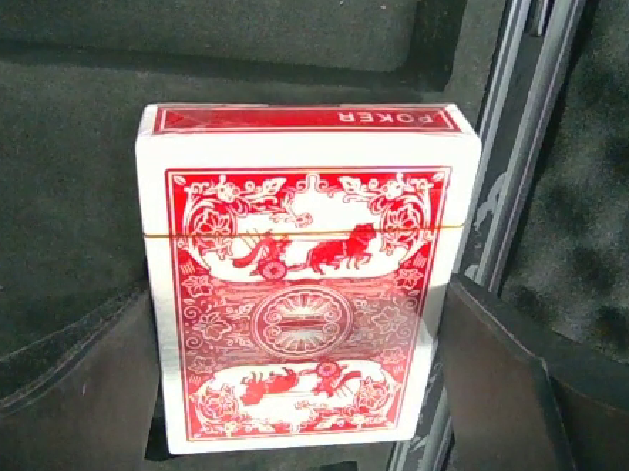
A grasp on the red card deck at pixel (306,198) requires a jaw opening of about 6.1 cm.
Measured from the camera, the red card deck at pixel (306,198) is 11.7 cm away.
